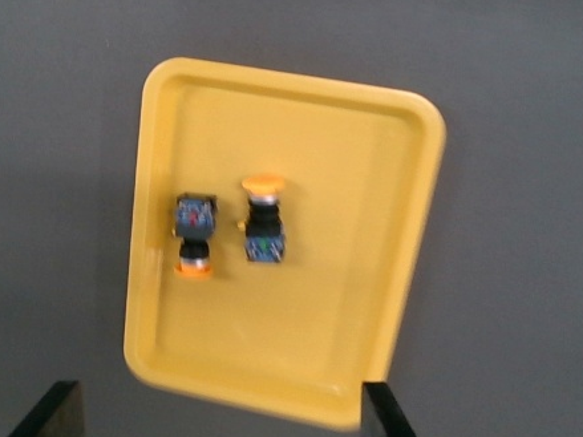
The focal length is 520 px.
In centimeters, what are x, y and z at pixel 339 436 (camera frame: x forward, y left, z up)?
(56.2, -5.1, -23.7)

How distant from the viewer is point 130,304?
0.517m

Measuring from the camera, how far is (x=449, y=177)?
0.483 metres

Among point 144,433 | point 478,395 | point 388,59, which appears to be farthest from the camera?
point 144,433

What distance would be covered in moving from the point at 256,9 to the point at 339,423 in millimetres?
409

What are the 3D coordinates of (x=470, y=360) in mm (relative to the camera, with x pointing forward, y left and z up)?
(526, -177, -142)

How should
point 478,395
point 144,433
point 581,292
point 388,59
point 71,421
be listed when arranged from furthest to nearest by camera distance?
point 144,433 > point 478,395 > point 581,292 > point 388,59 > point 71,421

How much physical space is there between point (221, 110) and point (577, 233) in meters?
0.343

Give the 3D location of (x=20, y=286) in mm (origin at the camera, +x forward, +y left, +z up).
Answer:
(555, 307, -77)

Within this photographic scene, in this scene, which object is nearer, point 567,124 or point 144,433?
point 567,124

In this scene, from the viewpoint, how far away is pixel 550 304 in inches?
19.84

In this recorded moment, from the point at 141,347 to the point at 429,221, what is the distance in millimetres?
321

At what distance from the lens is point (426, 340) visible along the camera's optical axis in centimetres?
52.5

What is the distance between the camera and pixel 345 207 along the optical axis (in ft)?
1.628

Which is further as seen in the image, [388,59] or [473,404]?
[473,404]

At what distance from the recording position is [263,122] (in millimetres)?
483

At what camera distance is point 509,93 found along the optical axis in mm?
461

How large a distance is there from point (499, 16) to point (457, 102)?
76 millimetres

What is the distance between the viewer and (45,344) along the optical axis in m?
0.570

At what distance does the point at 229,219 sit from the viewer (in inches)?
20.11

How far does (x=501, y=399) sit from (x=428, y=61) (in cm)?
33.9

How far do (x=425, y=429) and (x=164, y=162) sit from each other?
386mm

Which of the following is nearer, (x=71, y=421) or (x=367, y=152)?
(x=71, y=421)
